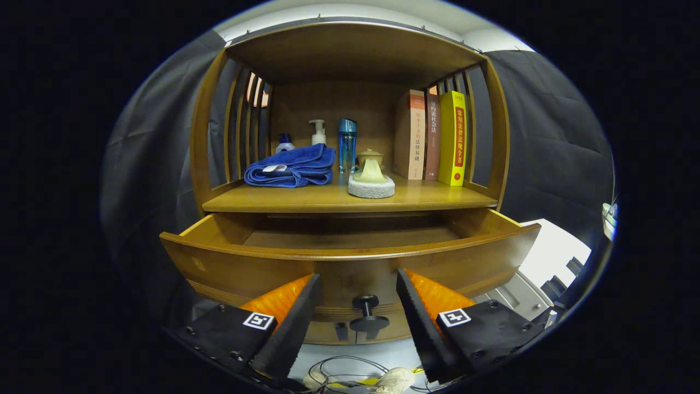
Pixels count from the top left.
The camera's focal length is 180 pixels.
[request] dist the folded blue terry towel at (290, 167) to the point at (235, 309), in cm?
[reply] Around 33 centimetres, point to point.
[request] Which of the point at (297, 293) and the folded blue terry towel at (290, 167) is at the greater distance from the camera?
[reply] It would be the folded blue terry towel at (290, 167).
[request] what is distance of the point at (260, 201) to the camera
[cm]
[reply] Roughly 26 centimetres.
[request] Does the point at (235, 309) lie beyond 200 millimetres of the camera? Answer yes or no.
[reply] no
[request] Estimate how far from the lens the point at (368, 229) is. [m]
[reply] Around 0.43 metres.
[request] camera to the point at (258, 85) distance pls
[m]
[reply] It's roughly 0.35 metres from the lens.
